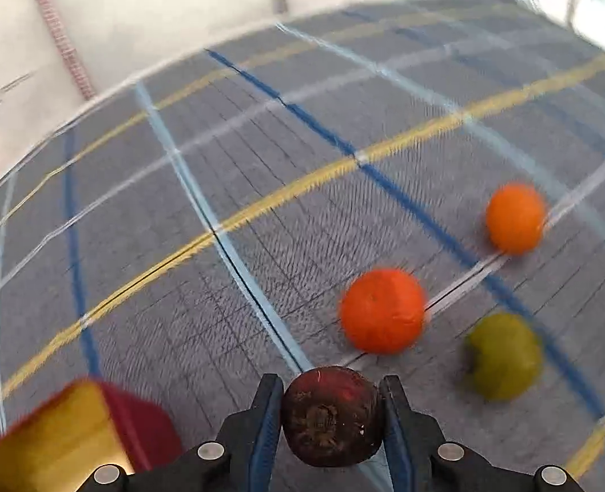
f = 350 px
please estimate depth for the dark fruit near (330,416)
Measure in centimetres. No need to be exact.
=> 10 centimetres.
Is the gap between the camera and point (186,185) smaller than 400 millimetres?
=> Yep
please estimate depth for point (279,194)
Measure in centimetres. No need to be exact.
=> It's 22 centimetres away.
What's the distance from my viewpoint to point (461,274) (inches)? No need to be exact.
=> About 7 inches from the camera.
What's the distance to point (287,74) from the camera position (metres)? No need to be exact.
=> Roughly 0.32 metres from the viewpoint.
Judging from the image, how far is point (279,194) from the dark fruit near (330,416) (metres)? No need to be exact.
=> Somewhere around 0.15 metres.
